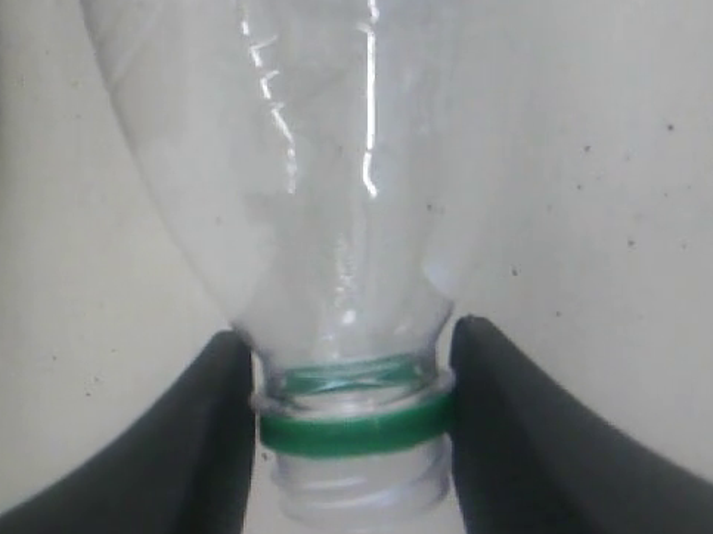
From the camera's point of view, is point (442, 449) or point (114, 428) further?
point (114, 428)

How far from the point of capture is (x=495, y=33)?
14.6 centimetres

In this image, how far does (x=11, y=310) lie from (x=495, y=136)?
172mm

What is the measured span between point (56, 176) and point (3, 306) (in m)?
0.05

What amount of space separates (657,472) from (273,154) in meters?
0.10

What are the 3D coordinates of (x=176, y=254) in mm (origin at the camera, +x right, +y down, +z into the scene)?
(-49, -3, 197)

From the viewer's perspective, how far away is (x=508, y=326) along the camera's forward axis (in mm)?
152

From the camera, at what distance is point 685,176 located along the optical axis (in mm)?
132

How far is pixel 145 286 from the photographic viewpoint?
0.20m

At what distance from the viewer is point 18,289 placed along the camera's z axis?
23.4 centimetres

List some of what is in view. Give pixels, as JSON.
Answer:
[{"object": "green ring", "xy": [352, 432]}, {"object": "plastic water bottle", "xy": [301, 143]}]

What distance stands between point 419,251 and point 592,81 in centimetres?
4.7

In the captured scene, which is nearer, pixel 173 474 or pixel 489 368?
pixel 173 474

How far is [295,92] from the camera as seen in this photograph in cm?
15.7

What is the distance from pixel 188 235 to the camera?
7.32 inches

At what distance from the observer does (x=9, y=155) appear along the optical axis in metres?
0.23

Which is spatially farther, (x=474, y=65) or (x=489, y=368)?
(x=474, y=65)

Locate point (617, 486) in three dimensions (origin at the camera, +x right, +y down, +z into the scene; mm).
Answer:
(27, 23, 77)
